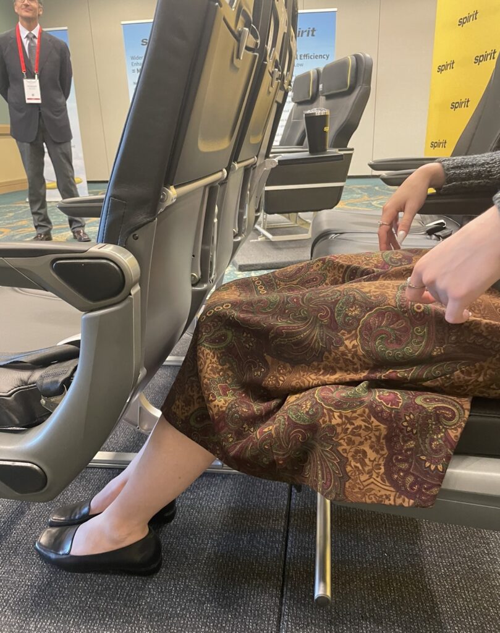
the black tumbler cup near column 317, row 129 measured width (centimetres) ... 11.0
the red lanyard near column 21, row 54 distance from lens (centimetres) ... 371.6
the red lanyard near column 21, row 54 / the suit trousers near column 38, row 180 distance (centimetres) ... 73.9
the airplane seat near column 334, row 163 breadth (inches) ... 14.7
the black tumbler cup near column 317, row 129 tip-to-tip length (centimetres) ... 21.3
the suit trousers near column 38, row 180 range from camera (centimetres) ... 392.2
